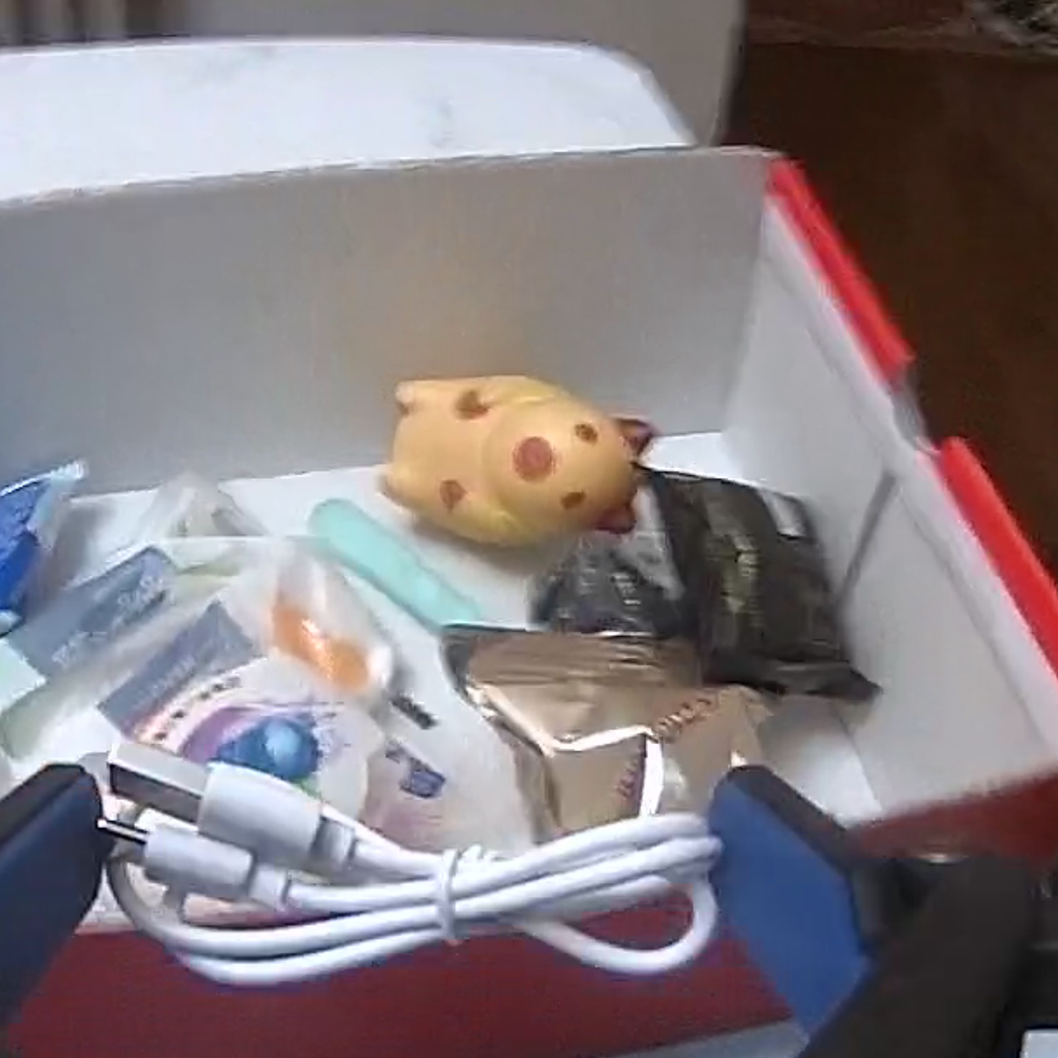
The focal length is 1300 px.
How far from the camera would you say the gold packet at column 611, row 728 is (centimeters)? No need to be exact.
29 cm
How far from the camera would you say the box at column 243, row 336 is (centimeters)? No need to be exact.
37 cm
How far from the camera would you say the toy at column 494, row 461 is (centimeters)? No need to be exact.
35 cm
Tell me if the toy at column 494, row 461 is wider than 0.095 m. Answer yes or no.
no
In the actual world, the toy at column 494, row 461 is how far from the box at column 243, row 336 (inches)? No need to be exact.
3 in
